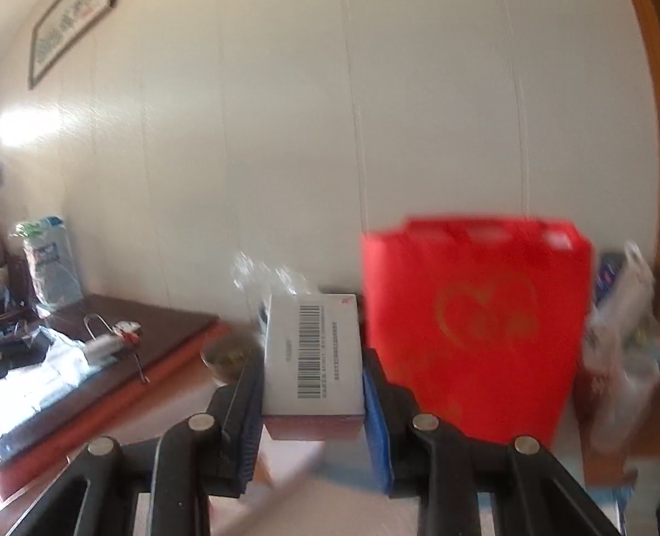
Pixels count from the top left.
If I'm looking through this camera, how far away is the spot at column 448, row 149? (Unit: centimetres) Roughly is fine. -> Roughly 72 centimetres.
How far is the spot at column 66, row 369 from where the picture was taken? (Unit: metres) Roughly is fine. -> Estimated at 0.75 metres.
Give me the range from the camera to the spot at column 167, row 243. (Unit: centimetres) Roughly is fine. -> It's about 114 centimetres away.
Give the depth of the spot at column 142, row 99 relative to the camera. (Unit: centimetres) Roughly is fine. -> Maybe 101 centimetres.
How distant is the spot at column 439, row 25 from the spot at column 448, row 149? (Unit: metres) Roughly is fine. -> 0.31 metres
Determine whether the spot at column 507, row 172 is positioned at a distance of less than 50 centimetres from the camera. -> No
